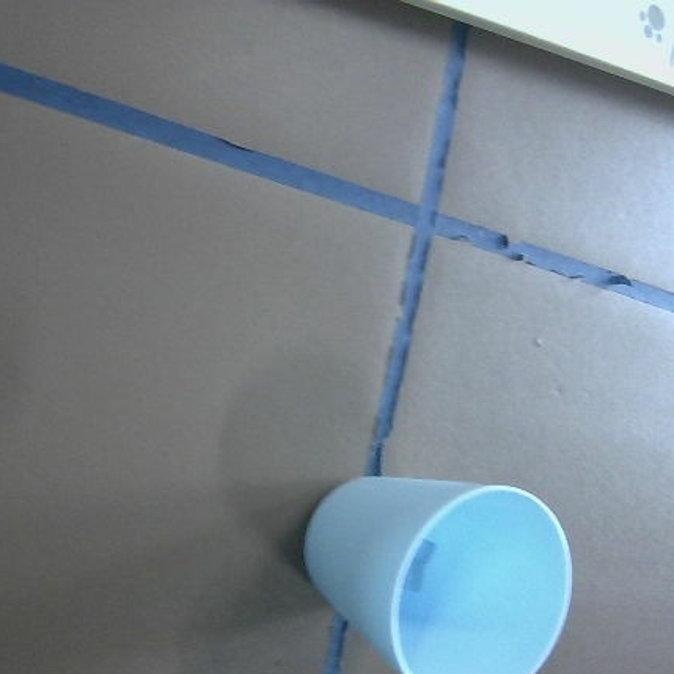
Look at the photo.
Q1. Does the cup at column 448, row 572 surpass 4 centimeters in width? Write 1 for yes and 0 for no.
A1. 1

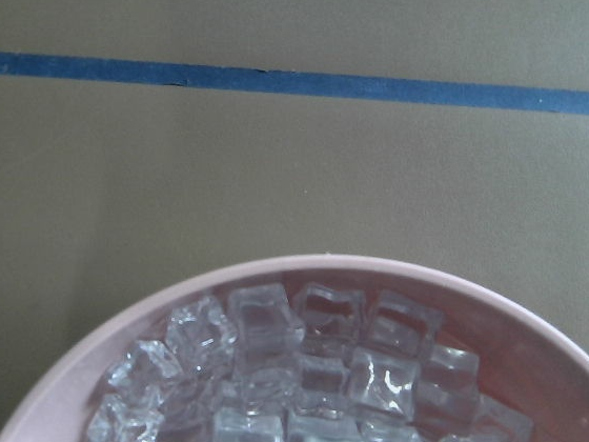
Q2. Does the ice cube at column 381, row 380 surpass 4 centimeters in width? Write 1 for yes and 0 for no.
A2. 0

